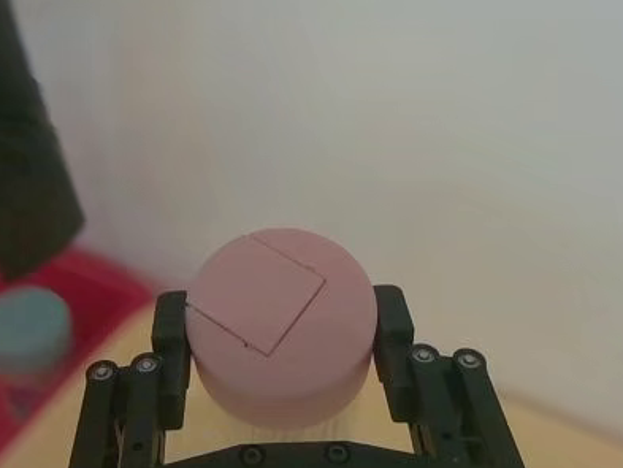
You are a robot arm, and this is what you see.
[INFO] viewer distance to the spot at pixel x=137, y=205 (centimeters): 38
[INFO] closer: the spot at pixel x=171, y=184 or the spot at pixel x=425, y=437: spot at pixel x=425, y=437
[INFO] the spot at pixel x=53, y=189 distance from lens (centimeters): 22
[INFO] the spot at pixel x=34, y=410 camera range (centimeters): 35
[INFO] the spot at pixel x=198, y=354-to-spot at pixel x=143, y=167 depth gap (centimeters): 21
